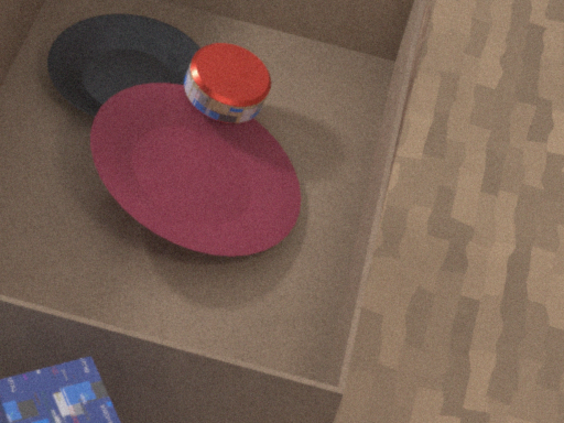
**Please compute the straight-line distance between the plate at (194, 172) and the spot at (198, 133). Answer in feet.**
0.2 ft

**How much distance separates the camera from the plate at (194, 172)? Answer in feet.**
4.6 ft

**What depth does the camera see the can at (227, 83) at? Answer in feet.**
4.7 ft

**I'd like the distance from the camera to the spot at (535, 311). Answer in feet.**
7.4 ft

